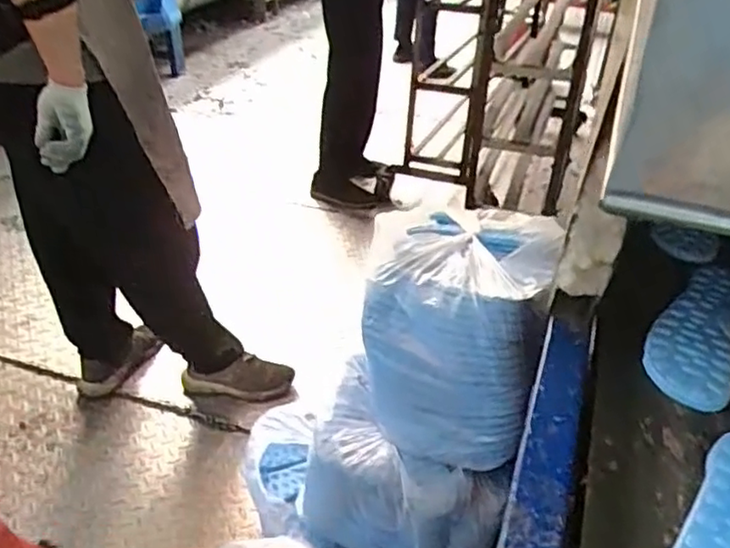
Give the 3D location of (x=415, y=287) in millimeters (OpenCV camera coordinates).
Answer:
(66, 17, 852)

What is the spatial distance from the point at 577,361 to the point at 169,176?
878 millimetres

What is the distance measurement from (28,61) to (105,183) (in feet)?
0.807

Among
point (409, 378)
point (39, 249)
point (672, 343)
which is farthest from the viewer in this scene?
point (39, 249)

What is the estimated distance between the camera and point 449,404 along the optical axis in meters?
0.837

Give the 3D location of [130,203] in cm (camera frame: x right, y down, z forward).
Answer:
(-42.2, -12.8, 118.3)

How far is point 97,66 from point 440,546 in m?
0.877

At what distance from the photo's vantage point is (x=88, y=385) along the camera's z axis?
1458 millimetres

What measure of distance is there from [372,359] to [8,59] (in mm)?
694

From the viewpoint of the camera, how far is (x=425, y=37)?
271.0 cm

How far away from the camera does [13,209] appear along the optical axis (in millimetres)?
2136

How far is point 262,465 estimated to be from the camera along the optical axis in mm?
1103

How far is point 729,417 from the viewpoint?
55.3 cm

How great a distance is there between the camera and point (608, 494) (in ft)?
1.594

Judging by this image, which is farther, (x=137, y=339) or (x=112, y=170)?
(x=137, y=339)

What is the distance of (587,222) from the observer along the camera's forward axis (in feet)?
1.900

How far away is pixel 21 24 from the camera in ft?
2.992

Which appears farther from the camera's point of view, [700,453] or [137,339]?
[137,339]

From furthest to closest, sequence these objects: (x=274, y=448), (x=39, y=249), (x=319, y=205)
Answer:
(x=319, y=205) > (x=39, y=249) > (x=274, y=448)

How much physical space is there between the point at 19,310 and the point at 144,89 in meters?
0.888

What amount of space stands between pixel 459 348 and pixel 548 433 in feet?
0.944

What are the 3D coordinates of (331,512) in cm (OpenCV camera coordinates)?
(-4.7, 33.4, 91.1)

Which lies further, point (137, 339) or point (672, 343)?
point (137, 339)
